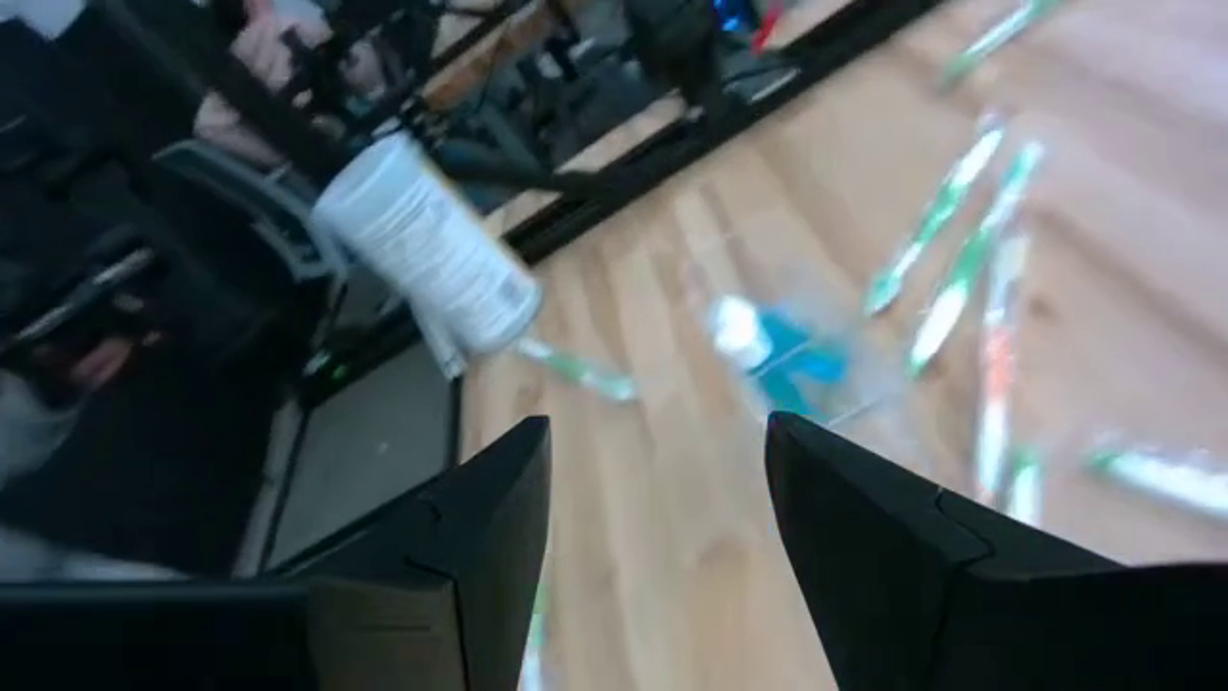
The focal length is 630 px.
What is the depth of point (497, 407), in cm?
59.8
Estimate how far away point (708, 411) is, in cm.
45.4
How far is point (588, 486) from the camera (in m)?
0.47
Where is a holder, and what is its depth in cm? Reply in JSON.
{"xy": [776, 346], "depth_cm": 36.4}
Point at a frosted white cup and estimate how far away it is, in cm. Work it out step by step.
Pixel: (430, 242)
Opposite edges: (348, 164), (519, 335)
Size in the image = √((519 − 348)² + (335 − 164)²) = 242 px
Physical size ≈ 22.7 cm
Depth = focal length × physical size ÷ size in the image = 630 × 22.7 ÷ 242 = 59.1 cm
